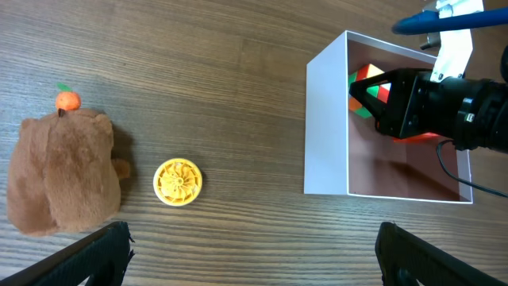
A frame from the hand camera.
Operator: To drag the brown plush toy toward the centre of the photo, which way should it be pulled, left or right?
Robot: right
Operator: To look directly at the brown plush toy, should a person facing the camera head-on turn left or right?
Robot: right
